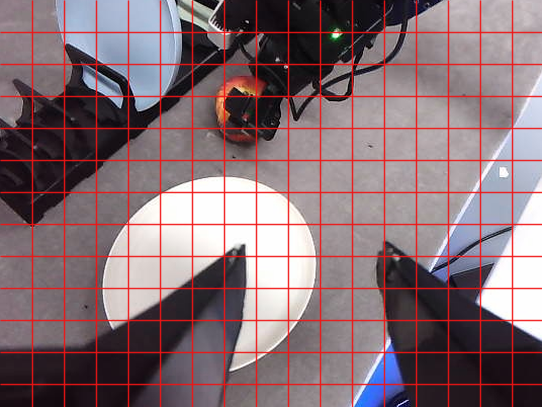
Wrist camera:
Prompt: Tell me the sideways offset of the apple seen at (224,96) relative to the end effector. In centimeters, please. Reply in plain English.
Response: Relative to the jaws, the side-to-side position of the apple seen at (224,96) is 10.1 cm left.

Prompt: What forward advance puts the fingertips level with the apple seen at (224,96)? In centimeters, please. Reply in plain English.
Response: To be level with the apple seen at (224,96), the gripper must still advance 41.3 cm.

